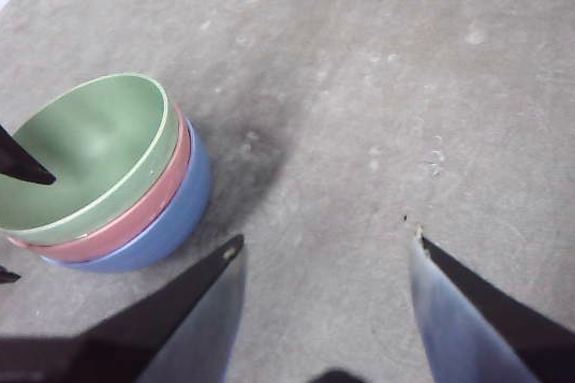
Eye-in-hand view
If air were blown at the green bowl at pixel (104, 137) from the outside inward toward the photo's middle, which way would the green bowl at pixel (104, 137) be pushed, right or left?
right
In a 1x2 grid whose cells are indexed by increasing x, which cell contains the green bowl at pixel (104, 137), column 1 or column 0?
column 0
